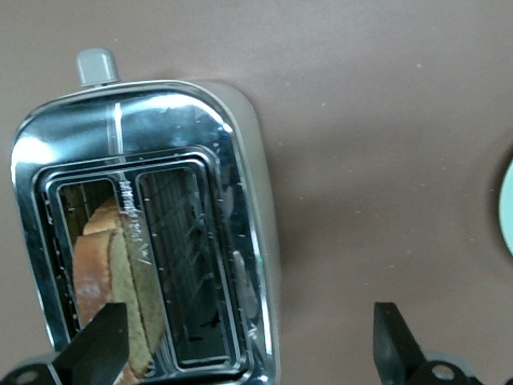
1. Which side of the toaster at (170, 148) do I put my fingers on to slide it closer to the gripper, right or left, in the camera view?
left
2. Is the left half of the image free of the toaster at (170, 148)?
no
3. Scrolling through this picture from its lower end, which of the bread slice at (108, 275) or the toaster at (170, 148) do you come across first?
the bread slice
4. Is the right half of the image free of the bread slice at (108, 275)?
yes
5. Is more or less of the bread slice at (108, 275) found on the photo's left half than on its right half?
more
